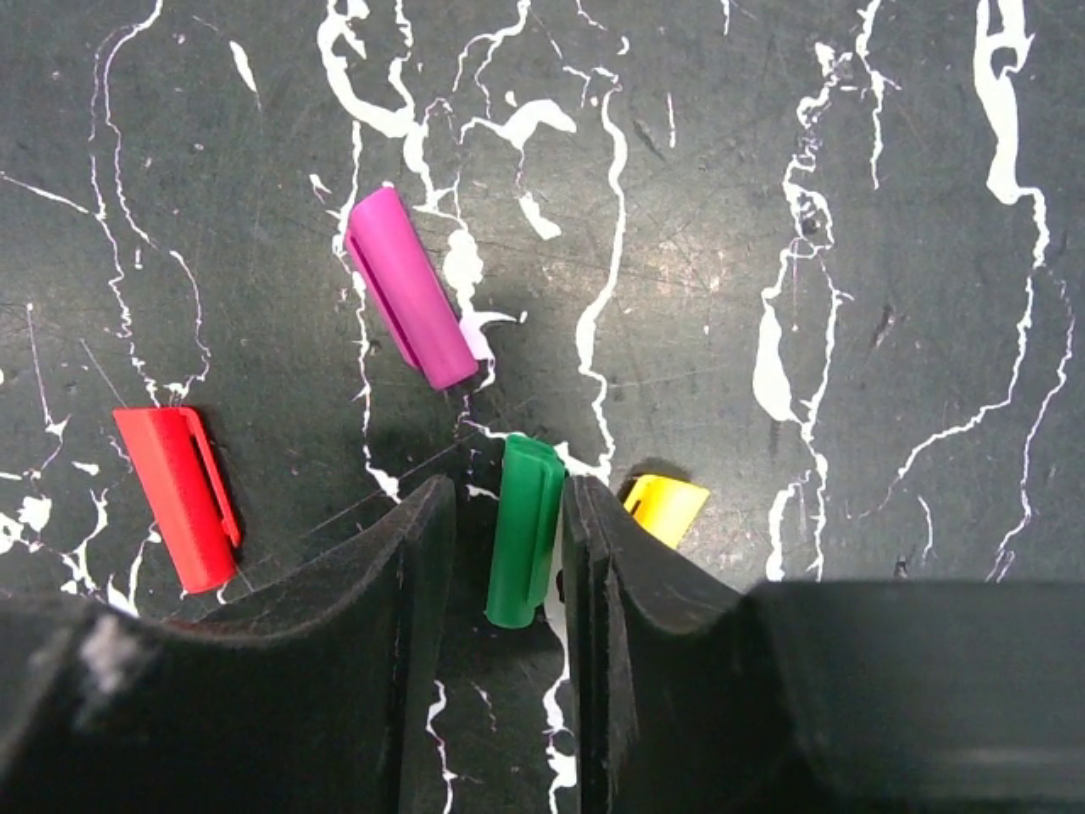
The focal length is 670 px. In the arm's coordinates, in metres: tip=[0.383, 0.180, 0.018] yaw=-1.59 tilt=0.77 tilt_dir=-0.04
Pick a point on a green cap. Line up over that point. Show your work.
Green cap: pixel (523, 550)
Spot straight below the gripper: (507, 488)
Offset right in the image ≈ 0.003 m
Offset up in the image ≈ -0.013 m
Image right, in the arm's axes = (cos(yaw), sin(yaw)) = (cos(-1.59), sin(-1.59)) = (-0.019, -1.000)
Image up, in the arm's axes = (-sin(yaw), cos(yaw)) = (1.000, -0.019)
Move = offset right × image right + offset up × image up = 0.003 × (-0.019, -1.000) + (-0.013) × (1.000, -0.019) = (-0.013, -0.003) m
Target = tip + move = (0.383, 0.180) + (-0.013, -0.003) = (0.370, 0.177) m
Distance to move = √((-0.013)² + (-0.003)²) = 0.013 m
Lined up to begin with (within 0.02 m)? 0.013 < 0.02, so yes
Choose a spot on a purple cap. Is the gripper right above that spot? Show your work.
Purple cap: pixel (409, 309)
Spot straight below the gripper: (507, 488)
Offset right in the image ≈ -0.021 m
Offset up in the image ≈ 0.039 m
Image right, in the arm's axes = (cos(yaw), sin(yaw)) = (cos(-1.59), sin(-1.59)) = (-0.019, -1.000)
Image up, in the arm's axes = (-sin(yaw), cos(yaw)) = (1.000, -0.019)
Move = offset right × image right + offset up × image up = -0.021 × (-0.019, -1.000) + 0.039 × (1.000, -0.019) = (0.039, 0.020) m
Target = tip + move = (0.383, 0.180) + (0.039, 0.020) = (0.422, 0.200) m
Distance to move = √(0.039² + 0.020²) = 0.044 m
Lined up (within 0.02 m)? 0.044 ≥ 0.02, so no
